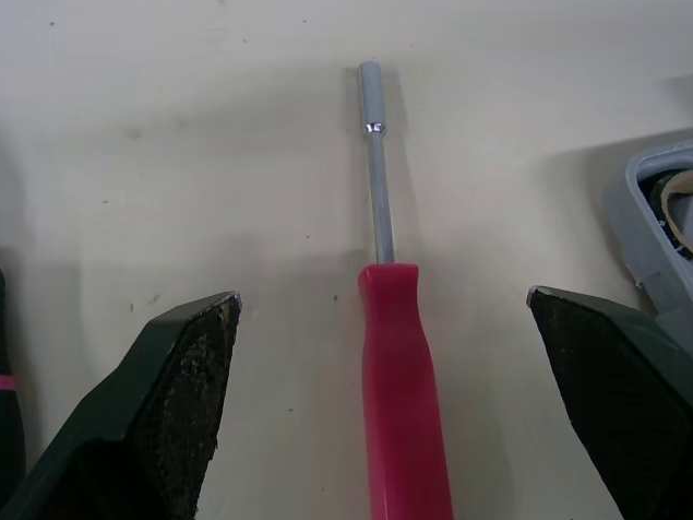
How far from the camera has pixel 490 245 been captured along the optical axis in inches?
5.71

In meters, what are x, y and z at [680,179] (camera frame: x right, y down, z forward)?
(0.115, -0.028, 0.145)

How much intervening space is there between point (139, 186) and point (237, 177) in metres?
0.03

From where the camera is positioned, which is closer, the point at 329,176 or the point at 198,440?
the point at 198,440

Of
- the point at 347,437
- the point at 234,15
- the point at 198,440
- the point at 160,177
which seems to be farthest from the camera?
the point at 234,15

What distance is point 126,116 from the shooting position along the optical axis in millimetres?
156

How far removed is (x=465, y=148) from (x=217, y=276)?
0.331 feet

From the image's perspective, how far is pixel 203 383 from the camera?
7.7cm

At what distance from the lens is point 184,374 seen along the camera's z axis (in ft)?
0.23

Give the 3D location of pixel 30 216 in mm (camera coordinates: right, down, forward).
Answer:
(-103, -14, 139)

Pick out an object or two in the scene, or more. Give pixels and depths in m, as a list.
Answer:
- red screwdriver (406, 412): 0.109 m

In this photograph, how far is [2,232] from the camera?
13.7 cm

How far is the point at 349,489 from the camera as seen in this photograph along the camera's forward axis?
112 mm

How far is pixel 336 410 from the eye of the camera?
0.12 m

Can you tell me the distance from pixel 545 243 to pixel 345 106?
0.290 ft

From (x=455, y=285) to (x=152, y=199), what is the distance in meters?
0.10

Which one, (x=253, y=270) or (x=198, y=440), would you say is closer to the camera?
(x=198, y=440)

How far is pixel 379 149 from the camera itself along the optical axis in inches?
6.13
